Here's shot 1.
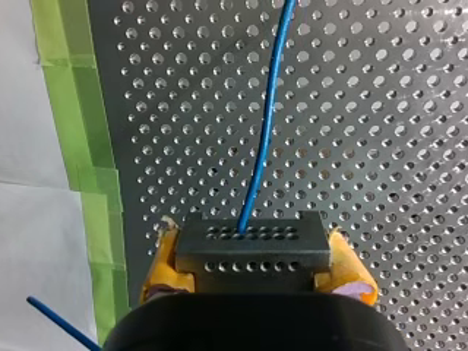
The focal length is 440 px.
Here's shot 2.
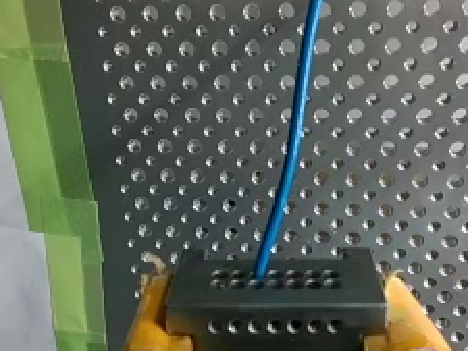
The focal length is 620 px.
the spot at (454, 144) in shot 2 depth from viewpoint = 36.6 cm.
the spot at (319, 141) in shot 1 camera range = 37.5 cm.
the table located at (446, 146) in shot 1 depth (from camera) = 35.9 cm.
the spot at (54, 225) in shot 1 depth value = 46.0 cm.
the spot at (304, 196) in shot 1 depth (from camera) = 39.7 cm.
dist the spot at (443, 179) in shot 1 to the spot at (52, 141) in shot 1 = 35.3 cm.
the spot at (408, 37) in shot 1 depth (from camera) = 33.3 cm.
